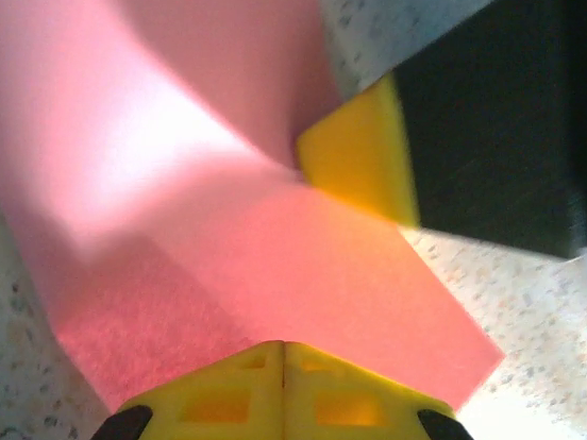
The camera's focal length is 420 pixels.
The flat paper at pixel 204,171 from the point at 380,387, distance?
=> 6.8 centimeters.
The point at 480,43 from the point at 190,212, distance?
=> 7.5 centimeters.
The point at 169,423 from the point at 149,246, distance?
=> 5.0 centimeters.
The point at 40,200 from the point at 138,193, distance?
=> 2.1 centimeters.
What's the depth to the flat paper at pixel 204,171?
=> 10.9 centimeters.
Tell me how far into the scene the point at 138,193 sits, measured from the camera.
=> 10.0 centimeters.
